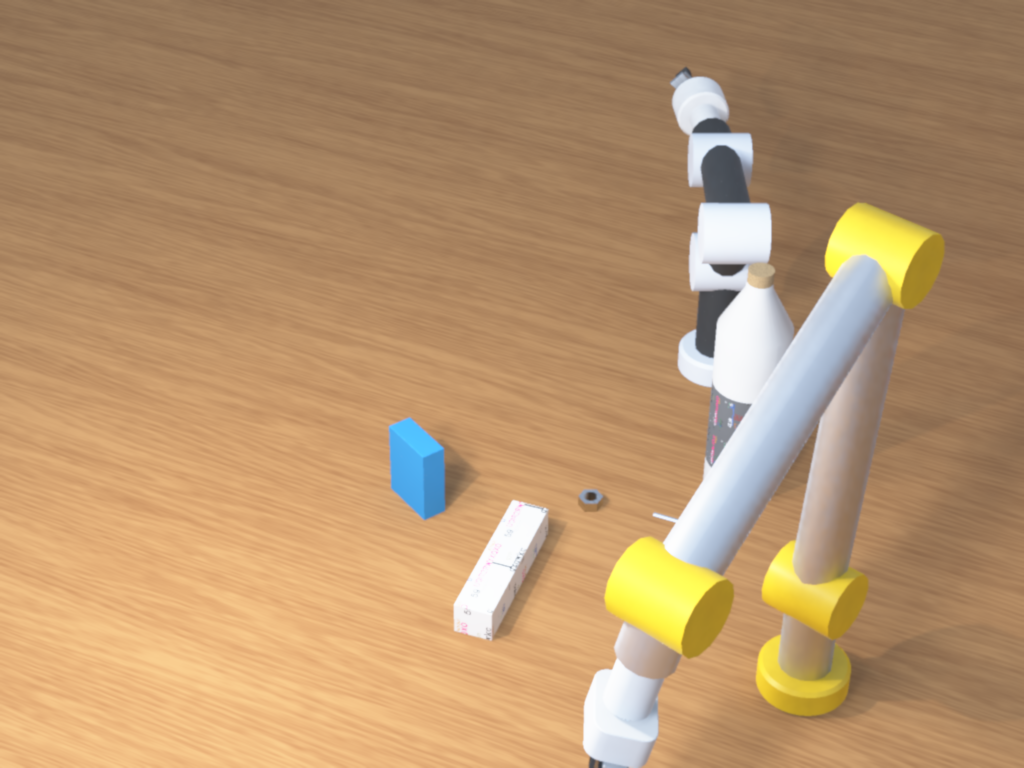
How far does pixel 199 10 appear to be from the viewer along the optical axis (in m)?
3.394

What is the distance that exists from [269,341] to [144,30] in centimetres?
94.8

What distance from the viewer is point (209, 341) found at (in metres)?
2.614

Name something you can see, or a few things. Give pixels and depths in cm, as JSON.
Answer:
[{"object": "box", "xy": [417, 468], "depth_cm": 229.3}]

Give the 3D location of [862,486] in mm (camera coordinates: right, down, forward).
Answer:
(347, 101, 1942)

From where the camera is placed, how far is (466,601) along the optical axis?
7.086 feet

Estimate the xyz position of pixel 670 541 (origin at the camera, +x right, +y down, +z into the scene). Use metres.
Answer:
(0.136, 0.135, 1.679)

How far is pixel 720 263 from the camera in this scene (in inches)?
93.63

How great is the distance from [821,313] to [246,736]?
2.488 feet

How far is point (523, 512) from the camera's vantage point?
228.0 cm

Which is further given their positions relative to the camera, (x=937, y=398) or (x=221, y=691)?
(x=937, y=398)

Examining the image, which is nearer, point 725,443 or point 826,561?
point 826,561

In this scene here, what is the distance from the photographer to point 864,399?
6.159ft

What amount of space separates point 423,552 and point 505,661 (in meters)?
0.201

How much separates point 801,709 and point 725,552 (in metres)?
0.463

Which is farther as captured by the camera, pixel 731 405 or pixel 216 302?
pixel 216 302

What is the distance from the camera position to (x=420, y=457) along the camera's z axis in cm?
227.6

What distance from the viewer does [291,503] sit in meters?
2.351
